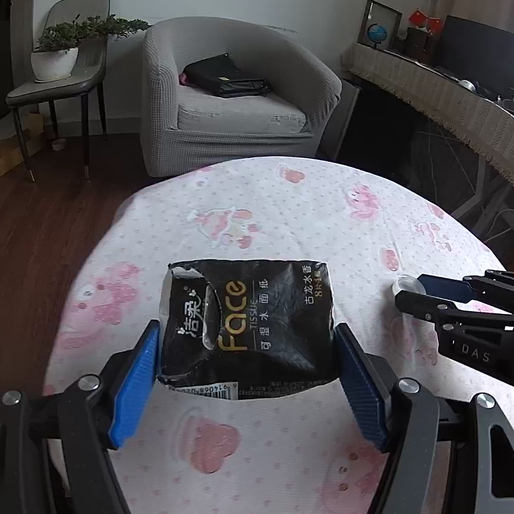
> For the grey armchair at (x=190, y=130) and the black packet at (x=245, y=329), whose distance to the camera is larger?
The grey armchair
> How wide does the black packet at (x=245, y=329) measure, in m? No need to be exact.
0.07 m
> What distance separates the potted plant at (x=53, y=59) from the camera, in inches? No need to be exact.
31 in
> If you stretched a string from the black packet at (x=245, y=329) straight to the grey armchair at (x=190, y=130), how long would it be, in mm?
910 mm
